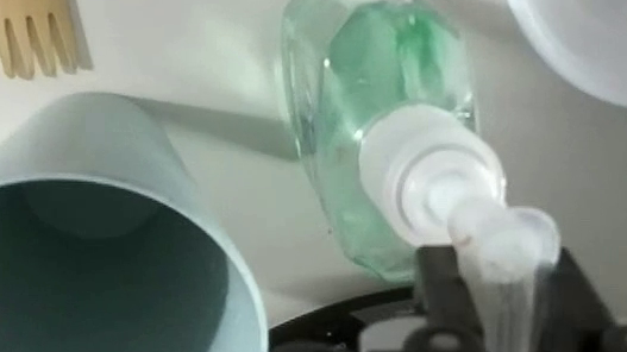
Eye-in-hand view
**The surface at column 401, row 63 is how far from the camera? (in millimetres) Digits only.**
217

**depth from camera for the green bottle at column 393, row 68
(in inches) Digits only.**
8.6

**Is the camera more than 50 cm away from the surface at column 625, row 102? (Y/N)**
N

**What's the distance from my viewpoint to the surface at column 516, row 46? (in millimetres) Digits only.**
326

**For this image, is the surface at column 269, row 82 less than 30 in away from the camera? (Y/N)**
Y

